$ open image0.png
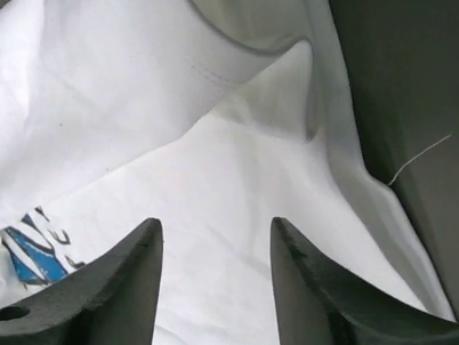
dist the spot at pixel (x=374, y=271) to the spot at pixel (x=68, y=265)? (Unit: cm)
26.1 cm

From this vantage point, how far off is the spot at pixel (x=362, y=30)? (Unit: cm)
13.8 cm

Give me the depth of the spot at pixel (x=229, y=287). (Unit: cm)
25.4 cm

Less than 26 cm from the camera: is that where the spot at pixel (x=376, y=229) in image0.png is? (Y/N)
Y

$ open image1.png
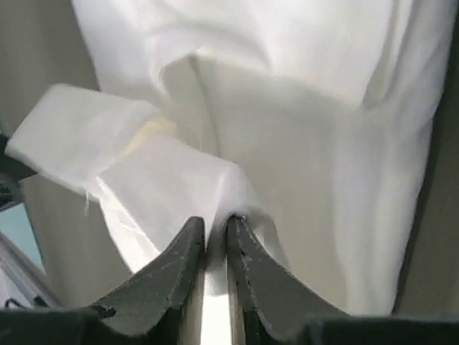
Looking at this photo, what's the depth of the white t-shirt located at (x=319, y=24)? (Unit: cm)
16.5 cm

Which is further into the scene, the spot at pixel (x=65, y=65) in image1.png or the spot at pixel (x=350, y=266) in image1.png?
The spot at pixel (x=65, y=65) in image1.png

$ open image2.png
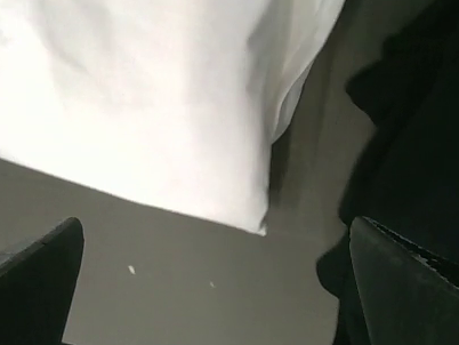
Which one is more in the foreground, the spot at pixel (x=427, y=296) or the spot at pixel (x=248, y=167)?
The spot at pixel (x=427, y=296)

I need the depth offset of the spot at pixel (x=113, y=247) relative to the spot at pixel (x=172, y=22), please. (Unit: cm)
14.2 cm

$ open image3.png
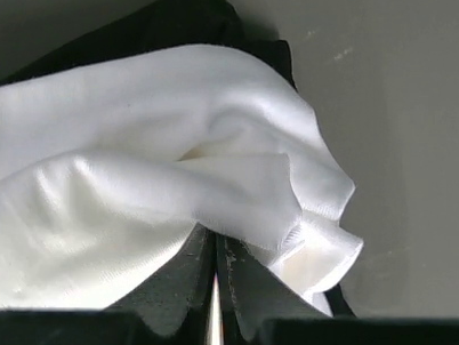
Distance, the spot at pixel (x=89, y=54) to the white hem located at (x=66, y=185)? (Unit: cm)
6.1 cm

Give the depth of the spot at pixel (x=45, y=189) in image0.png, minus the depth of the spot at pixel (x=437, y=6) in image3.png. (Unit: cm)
10.6 cm

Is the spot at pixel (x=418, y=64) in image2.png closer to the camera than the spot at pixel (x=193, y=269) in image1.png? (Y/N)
N

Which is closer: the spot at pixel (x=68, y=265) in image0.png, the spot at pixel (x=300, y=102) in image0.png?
The spot at pixel (x=300, y=102) in image0.png

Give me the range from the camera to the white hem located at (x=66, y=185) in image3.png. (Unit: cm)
13.2 cm

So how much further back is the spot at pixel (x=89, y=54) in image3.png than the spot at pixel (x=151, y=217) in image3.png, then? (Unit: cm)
3.4 cm

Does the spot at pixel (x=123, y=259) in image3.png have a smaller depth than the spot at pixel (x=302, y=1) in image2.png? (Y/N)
Y

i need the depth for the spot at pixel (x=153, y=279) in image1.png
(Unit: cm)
9.2 cm

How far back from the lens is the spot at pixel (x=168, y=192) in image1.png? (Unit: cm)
17.2 cm

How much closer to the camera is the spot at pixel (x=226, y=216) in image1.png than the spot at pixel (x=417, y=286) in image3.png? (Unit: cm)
10.9 cm

